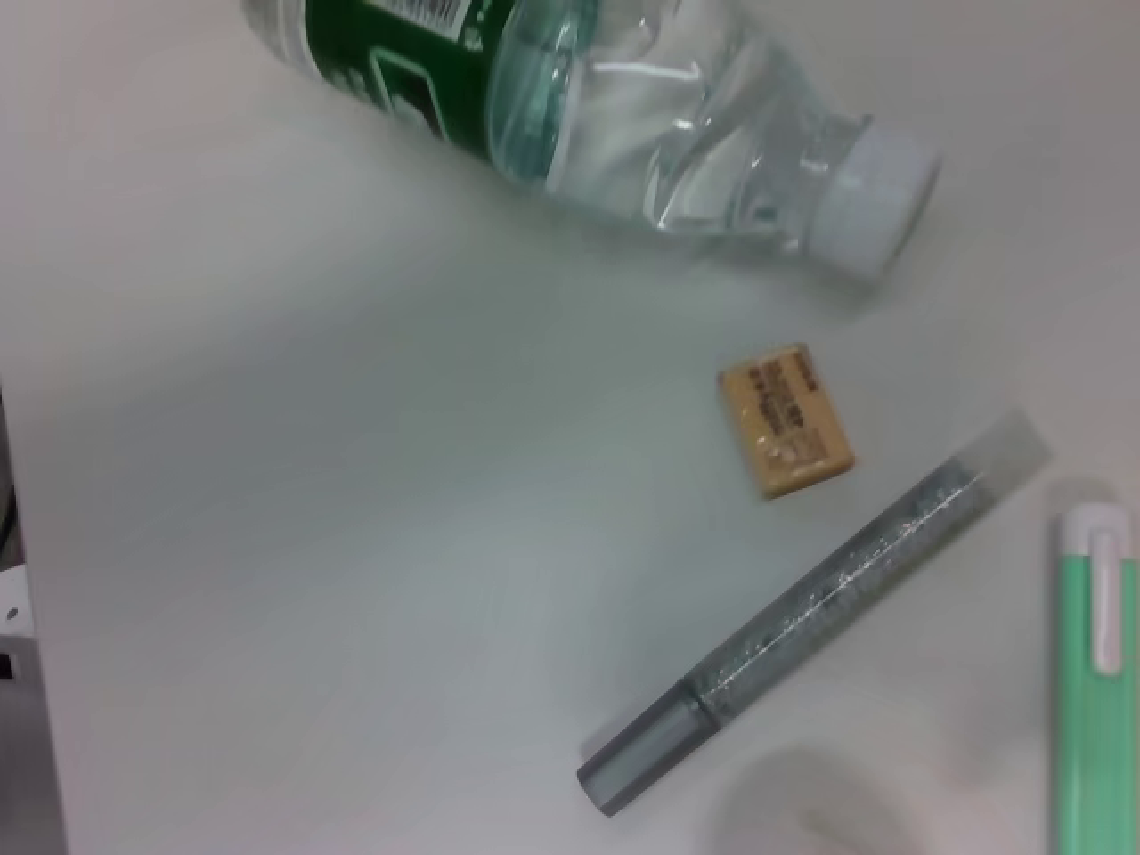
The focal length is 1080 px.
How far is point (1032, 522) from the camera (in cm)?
24.9
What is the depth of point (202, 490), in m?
0.288
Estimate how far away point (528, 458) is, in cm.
27.4
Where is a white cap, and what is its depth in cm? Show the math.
Pixel: (873, 203)
Opposite edges: (832, 181), (912, 224)
Apparent size = √((912 - 832)² + (224 - 181)²) = 91 px
Physical size ≈ 2.0 cm
Distance from the camera = focal length × physical size / apparent size = 1080 × 2.0 / 91 = 23.7 cm
